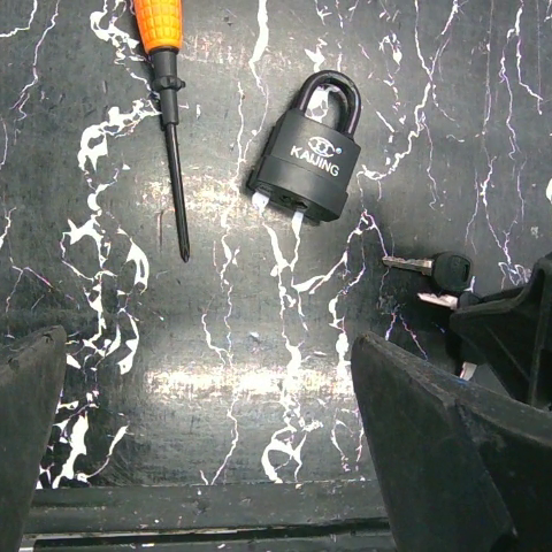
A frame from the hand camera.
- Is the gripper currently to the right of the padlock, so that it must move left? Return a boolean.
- False
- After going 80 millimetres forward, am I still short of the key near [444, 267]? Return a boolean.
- True
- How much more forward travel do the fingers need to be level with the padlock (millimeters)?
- 152 millimetres.
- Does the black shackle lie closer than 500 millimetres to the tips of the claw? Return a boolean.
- True
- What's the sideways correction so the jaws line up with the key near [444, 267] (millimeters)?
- Right by 155 millimetres.
